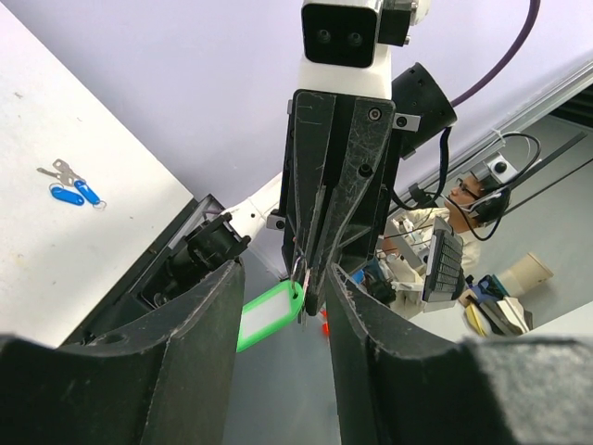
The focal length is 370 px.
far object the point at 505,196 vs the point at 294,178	The point at 505,196
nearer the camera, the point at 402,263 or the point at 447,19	The point at 447,19
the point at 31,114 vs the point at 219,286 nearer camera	The point at 219,286
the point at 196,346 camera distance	83 mm
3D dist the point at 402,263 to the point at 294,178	1399 mm
